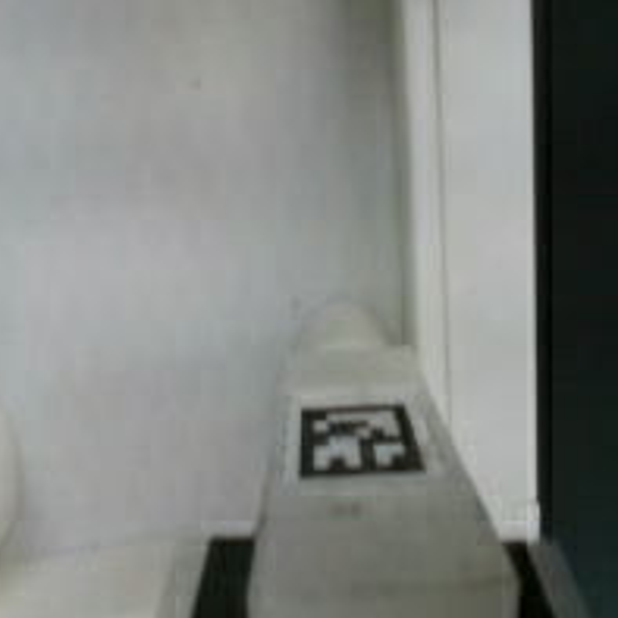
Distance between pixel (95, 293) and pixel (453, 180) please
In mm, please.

101 mm

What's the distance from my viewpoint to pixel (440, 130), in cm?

11.1 cm

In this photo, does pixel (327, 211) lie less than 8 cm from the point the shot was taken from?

no

